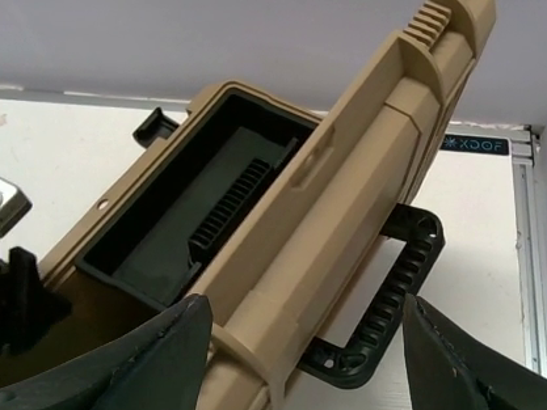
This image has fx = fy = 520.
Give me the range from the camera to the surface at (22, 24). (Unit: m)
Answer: 0.854 m
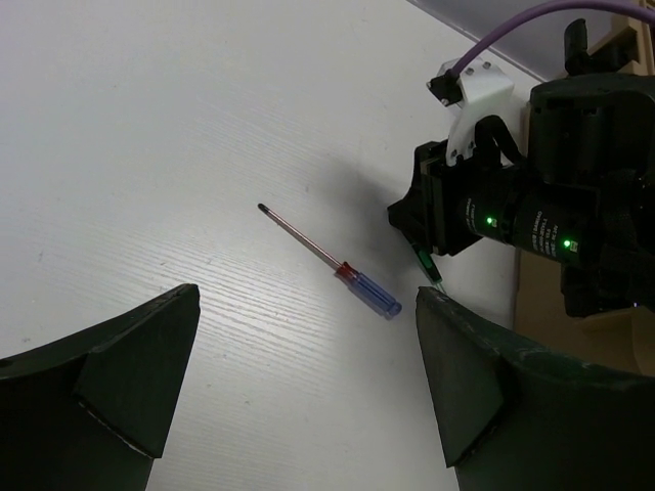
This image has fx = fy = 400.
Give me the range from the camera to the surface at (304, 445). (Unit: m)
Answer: 0.337 m
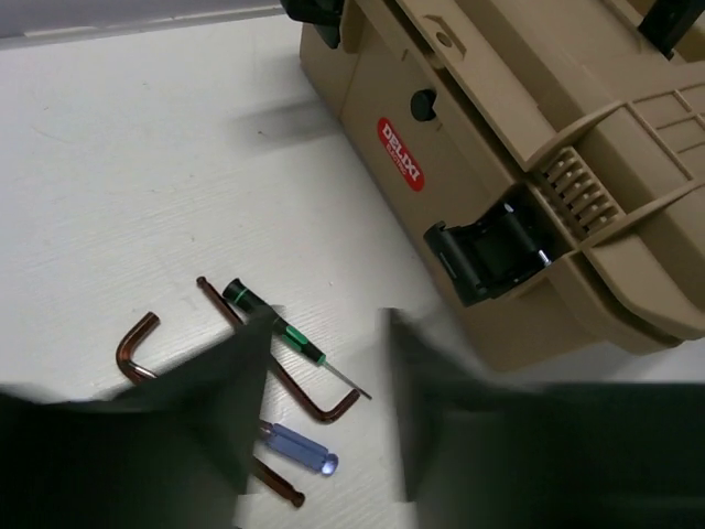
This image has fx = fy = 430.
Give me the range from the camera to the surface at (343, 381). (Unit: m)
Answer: 0.353 m
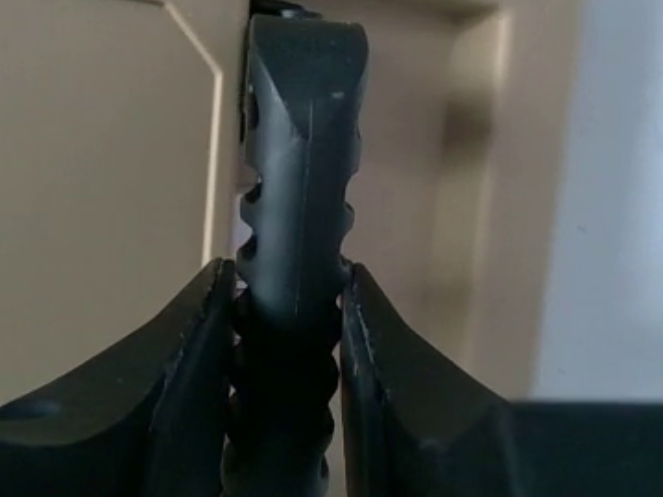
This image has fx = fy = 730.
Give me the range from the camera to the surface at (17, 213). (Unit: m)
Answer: 0.138 m
